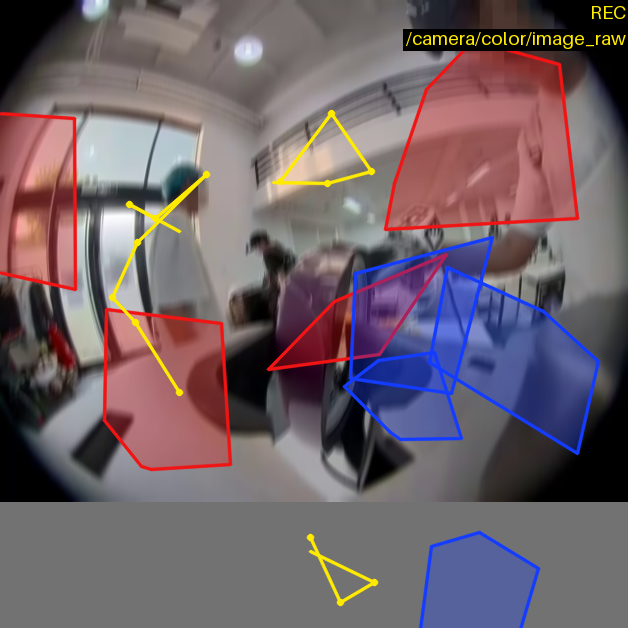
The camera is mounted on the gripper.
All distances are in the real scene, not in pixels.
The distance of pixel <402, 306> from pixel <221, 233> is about 4.3 m.
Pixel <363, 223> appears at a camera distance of 6.4 m.
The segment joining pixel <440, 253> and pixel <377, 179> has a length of 3.5 m.
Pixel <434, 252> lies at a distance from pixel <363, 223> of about 6.7 m.
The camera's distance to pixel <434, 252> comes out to 0.2 m.
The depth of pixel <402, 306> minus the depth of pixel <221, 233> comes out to 0.6 m.
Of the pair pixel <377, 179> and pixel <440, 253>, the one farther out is pixel <377, 179>.
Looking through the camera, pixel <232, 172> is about 2.9 m away.
